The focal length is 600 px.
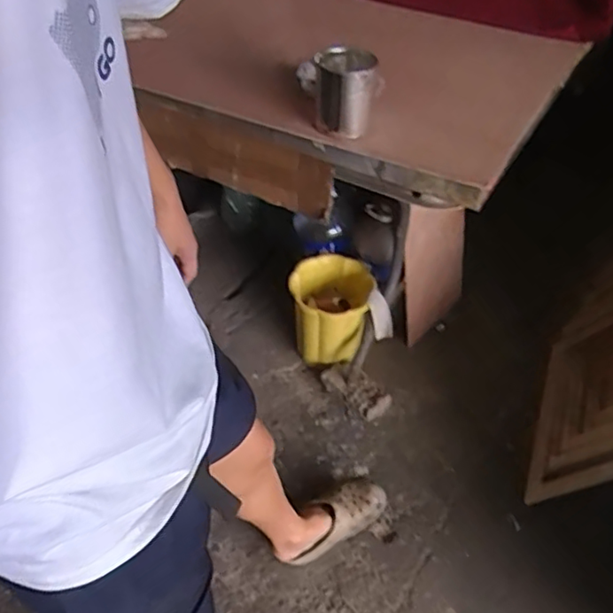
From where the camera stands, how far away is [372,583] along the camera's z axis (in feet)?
4.00

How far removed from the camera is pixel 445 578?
1225mm

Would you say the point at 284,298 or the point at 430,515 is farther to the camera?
the point at 284,298

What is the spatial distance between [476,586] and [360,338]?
0.61 m

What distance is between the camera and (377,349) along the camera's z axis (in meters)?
1.67

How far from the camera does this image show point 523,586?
1.20 metres

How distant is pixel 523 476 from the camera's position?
137.2 cm

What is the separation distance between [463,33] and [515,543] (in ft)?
3.71

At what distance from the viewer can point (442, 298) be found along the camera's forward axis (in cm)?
171.2

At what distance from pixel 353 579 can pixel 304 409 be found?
44.2 cm

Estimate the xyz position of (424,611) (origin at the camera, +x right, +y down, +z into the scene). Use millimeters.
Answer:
(233, 602, 1183)

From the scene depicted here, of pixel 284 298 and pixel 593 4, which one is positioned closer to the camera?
pixel 593 4

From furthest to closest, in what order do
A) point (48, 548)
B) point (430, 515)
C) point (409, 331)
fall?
point (409, 331) → point (430, 515) → point (48, 548)

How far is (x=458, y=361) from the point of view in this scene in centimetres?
169.2

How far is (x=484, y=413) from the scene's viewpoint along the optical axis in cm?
156.5

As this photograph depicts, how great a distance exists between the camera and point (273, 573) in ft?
4.01

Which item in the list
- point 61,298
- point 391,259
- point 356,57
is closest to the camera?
point 61,298

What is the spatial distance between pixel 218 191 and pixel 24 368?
165.4cm

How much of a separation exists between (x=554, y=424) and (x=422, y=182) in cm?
84.5

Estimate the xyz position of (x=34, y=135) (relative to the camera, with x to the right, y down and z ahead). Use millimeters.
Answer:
(-132, -83, 291)

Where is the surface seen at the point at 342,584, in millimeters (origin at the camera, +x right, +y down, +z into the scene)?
(73, 564, 1217)

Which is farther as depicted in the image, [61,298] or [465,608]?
[465,608]

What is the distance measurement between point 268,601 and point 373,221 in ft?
2.94
